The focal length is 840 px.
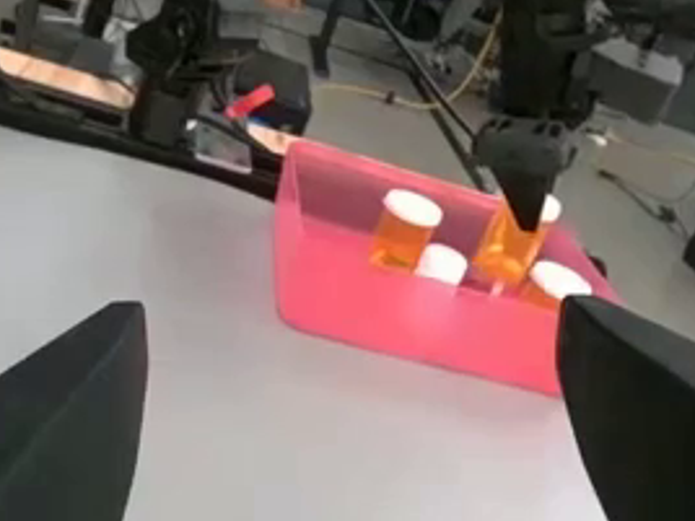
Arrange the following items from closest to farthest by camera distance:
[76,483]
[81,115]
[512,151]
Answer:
1. [76,483]
2. [512,151]
3. [81,115]

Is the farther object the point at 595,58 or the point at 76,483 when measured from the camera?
the point at 595,58

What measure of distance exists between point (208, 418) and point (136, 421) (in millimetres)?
388

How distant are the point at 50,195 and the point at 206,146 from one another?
0.527 ft

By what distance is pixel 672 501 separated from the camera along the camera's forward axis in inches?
3.60

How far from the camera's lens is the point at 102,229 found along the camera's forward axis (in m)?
0.61

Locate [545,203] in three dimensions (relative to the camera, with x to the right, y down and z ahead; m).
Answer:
(0.131, -0.039, 0.570)

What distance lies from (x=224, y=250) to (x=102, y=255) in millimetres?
98

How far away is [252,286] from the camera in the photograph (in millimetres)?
615

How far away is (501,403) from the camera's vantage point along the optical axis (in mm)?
588

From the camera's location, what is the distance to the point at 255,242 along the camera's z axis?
67.7 cm

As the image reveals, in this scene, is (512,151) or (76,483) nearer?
(76,483)

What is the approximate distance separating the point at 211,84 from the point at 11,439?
25.26 inches

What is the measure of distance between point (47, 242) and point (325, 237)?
0.23 meters

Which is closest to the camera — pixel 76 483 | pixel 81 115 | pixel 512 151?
pixel 76 483

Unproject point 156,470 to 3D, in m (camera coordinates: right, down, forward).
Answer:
(-0.098, 0.106, 0.432)

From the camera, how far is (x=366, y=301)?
0.58 metres

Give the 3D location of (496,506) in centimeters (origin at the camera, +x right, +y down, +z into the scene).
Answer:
(8.4, 13.9, 49.5)

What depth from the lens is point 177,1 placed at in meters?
0.64

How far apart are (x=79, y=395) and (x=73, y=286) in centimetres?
48.8

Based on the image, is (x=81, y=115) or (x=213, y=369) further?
(x=81, y=115)

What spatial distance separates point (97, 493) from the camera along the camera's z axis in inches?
3.42

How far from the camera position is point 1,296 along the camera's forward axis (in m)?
0.51
